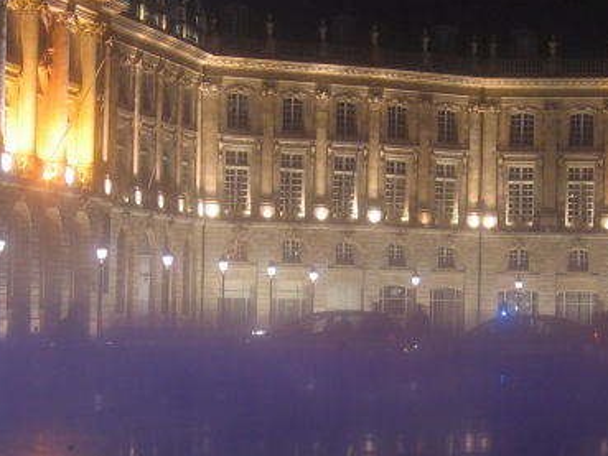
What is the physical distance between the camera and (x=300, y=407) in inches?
1687

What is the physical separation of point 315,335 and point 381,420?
29.6m

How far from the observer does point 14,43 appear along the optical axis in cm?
7278

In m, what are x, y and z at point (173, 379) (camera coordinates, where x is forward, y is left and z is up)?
(46.84, 3.19, -3.71)

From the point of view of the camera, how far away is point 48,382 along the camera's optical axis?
4379cm

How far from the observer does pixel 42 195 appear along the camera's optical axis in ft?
243

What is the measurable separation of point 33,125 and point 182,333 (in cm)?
992

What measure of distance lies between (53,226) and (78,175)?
10.5ft

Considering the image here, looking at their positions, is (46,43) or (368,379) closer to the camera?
(368,379)

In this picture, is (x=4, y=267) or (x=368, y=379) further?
(x=4, y=267)

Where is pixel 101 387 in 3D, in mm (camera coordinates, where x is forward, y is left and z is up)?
(45207, 4796, -3783)

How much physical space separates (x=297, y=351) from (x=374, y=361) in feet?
9.82

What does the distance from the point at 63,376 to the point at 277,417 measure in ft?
23.6

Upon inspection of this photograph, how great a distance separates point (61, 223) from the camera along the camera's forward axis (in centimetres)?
7619

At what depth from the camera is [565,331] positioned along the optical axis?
78111mm

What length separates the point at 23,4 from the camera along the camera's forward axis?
73.4 m

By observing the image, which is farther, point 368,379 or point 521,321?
point 521,321

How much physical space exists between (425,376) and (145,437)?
2455cm

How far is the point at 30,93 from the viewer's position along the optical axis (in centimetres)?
7345

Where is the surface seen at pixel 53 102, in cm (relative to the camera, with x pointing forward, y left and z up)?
(7610, 996, 498)

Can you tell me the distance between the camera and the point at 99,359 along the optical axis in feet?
159
